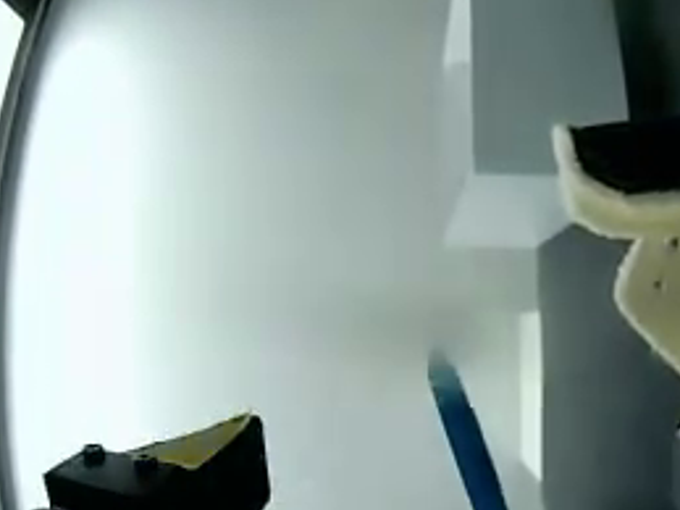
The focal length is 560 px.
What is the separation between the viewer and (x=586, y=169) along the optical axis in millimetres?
146

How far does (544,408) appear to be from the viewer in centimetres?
74.6

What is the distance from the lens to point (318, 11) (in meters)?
1.783

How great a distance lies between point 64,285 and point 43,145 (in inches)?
21.56

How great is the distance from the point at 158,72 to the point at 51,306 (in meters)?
0.890

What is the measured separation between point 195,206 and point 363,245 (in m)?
0.554

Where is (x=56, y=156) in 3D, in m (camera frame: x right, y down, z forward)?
(-1.084, -0.344, 1.870)

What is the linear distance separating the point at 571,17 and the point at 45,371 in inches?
75.56

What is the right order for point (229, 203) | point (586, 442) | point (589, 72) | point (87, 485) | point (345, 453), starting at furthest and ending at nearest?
point (229, 203) → point (345, 453) → point (586, 442) → point (589, 72) → point (87, 485)

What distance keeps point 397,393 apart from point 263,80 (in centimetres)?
106.6

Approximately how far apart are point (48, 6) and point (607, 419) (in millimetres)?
2523

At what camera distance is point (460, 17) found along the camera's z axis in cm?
67.3

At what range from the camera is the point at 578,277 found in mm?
580

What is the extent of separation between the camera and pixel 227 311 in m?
1.646

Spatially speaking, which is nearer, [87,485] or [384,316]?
[87,485]

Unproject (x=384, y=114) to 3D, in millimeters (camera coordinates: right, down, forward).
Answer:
(129, -432, 1677)

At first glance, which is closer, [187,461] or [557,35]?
[187,461]

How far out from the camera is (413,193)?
1620 millimetres

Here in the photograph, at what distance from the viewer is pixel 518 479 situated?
146.7 cm

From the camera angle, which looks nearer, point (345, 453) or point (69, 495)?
point (69, 495)

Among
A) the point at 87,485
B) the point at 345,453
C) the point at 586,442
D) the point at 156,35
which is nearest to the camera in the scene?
the point at 87,485

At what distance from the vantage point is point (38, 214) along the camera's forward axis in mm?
1847

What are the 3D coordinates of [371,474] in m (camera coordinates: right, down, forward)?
(0.067, 0.623, 1.502)
